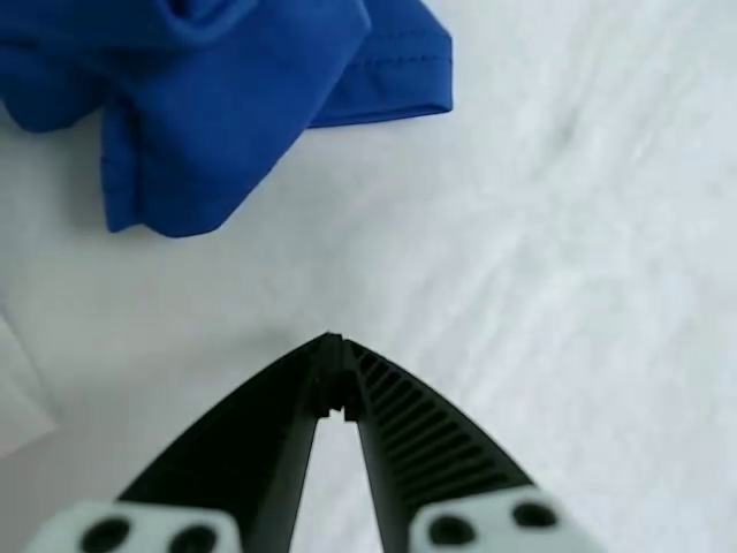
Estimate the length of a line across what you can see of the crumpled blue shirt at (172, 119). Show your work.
Real size: about 9.1 cm
Opposite edges: (14, 119), (399, 119)
Apparent size = 399 - 14 = 385 px
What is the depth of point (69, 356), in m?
0.14
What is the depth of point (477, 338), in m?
0.14
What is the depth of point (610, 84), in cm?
13.2
